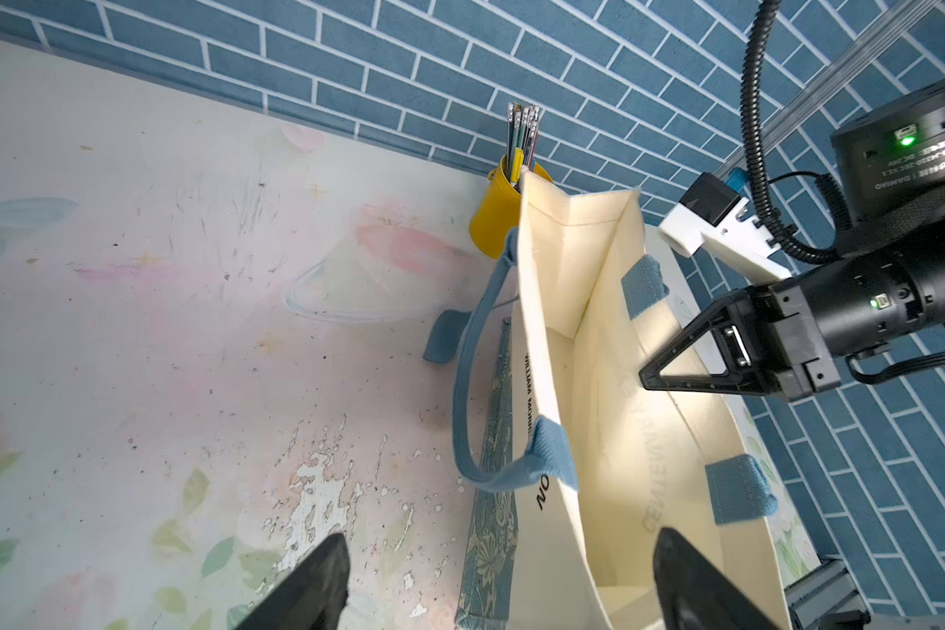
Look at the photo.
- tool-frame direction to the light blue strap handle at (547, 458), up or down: down
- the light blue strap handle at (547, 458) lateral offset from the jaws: right by 2.0 centimeters
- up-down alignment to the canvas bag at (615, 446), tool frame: down by 13.6 centimeters
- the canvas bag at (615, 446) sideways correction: right by 9.8 centimeters
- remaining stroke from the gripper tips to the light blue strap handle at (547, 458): 5.6 centimeters
